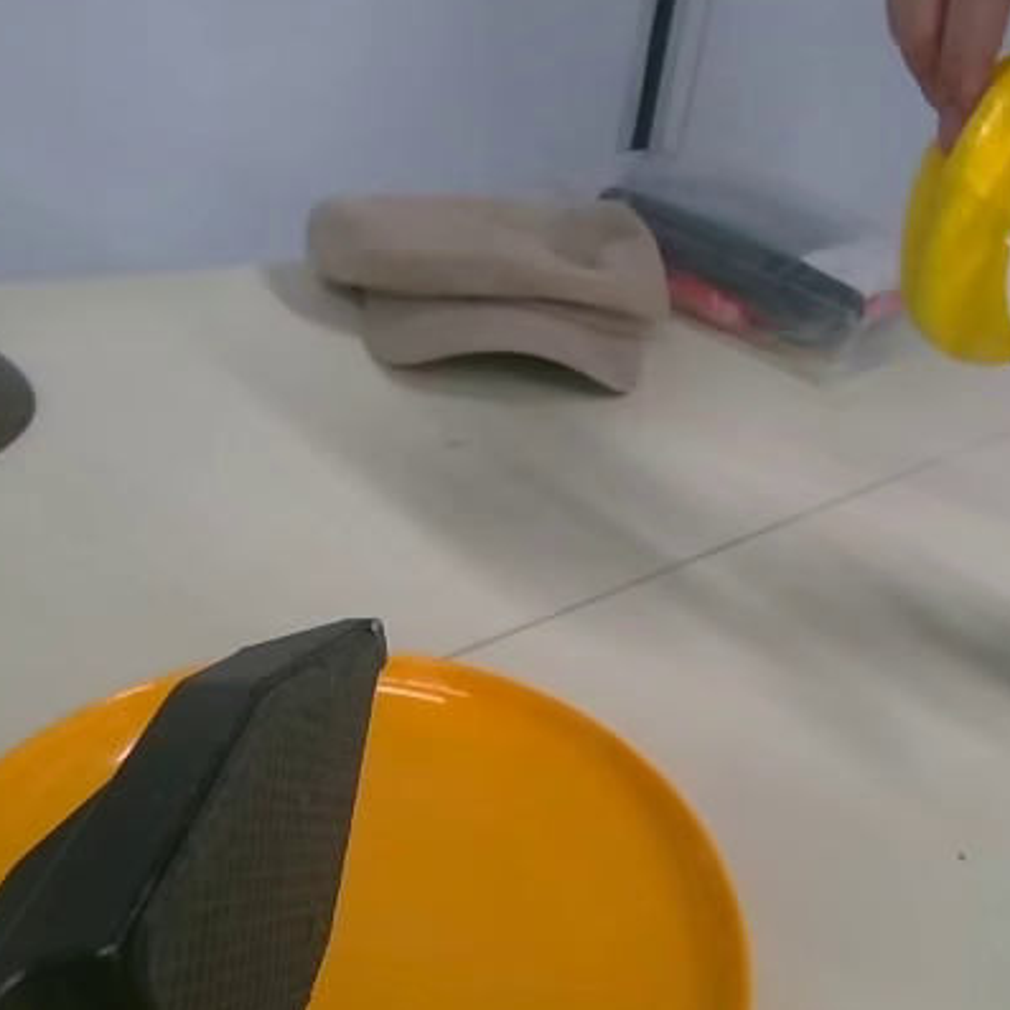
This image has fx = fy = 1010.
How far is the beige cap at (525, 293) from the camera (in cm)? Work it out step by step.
True span ≈ 19.3 cm
Edges: (342, 287), (668, 298)
Span in the image = √((668 − 342)² + (298 − 287)²) = 326 px
Depth = focal length × true span ÷ span in the image = 1010 × 19.3 ÷ 326 = 59.8 cm
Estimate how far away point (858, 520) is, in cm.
50.6
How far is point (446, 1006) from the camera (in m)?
0.24
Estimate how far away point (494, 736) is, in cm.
31.3
